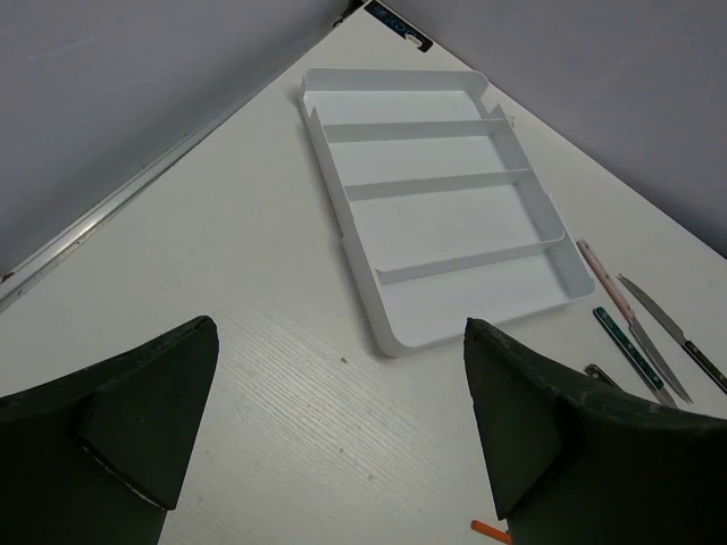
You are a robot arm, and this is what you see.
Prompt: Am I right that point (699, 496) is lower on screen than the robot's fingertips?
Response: Yes.

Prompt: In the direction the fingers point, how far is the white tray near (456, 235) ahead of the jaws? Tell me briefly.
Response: Close to 0.285 m.

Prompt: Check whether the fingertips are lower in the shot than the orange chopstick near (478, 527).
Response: No.

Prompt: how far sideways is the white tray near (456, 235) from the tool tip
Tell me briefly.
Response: Should be 0.121 m to the right.

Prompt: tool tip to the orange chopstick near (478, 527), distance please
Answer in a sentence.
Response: The gap is 0.343 m.

